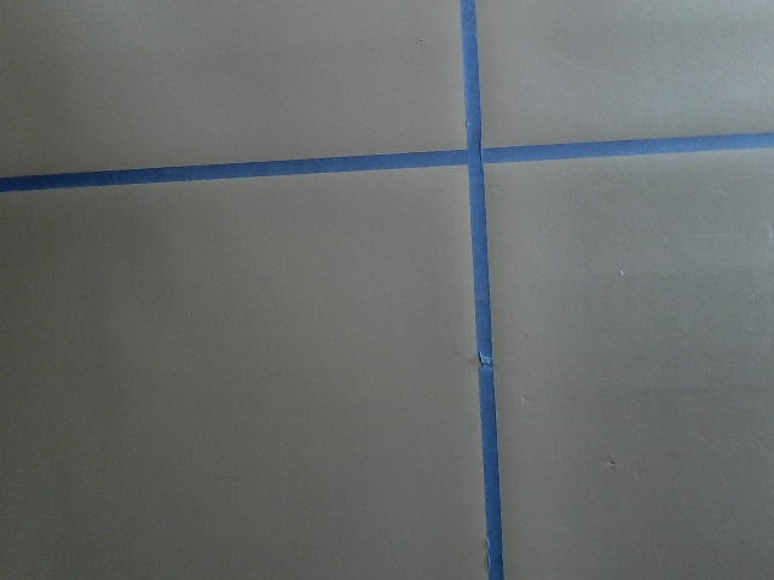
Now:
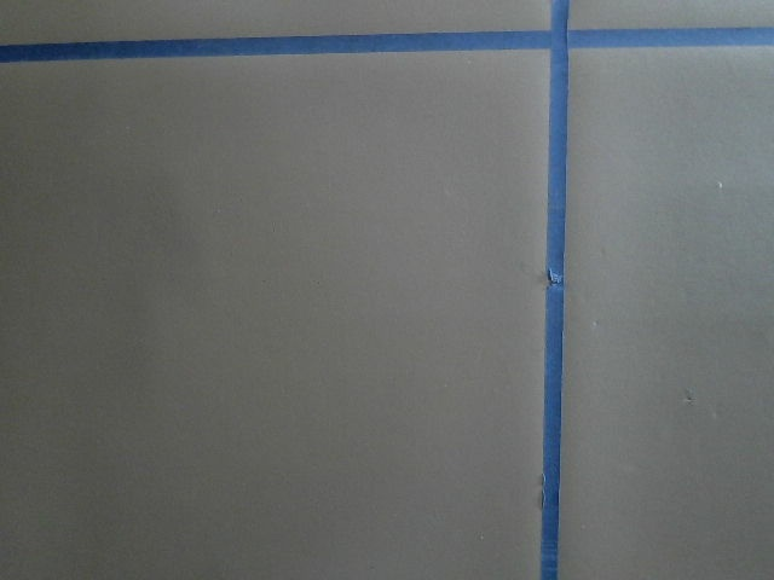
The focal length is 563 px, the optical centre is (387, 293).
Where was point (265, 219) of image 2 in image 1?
[228, 319]
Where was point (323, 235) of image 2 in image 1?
[280, 330]
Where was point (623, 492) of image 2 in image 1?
[560, 552]
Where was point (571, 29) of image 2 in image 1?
[484, 147]
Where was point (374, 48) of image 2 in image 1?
[318, 170]
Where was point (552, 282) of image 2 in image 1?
[482, 363]
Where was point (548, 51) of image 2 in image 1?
[466, 166]
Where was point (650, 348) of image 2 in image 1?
[573, 419]
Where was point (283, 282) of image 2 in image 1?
[246, 374]
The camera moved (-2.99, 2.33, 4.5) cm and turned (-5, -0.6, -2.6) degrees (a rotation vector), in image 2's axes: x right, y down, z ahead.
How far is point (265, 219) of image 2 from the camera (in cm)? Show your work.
Match in image 1: (228, 319)
Lens distortion: small
With the camera's turn undone = (228, 319) rotated by (5, 0.6, 2.6) degrees = (234, 263)
Disparity in y = 263 - 219 = 44 px
Pixels from centre = 263 - 293 = -30 px
Depth = (focal length · move down - pixels from centre · move ahead) / disparity = (563 · 2.33 - (-30) · 4.5) / 44 = (1311.79 - (-135)) / 44 = 1446.79 / 44 = 32.9 cm
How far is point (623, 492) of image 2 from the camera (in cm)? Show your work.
Match in image 1: (560, 552)
Lens distortion: small
With the camera's turn undone = (560, 552) rotated by (5, 0.6, 2.6) degrees = (550, 503)
Disparity in x = 550 - 623 = -73 px
Pixels from centre = 550 - 387 = 163 px
Depth = (focal length · move right - pixels from centre · move ahead) / disparity = (563 · (-2.99) - 163 · 4.5) / (-73) = (-1683.37 - 733.5) / (-73) = -2416.87 / (-73) = 33.1 cm
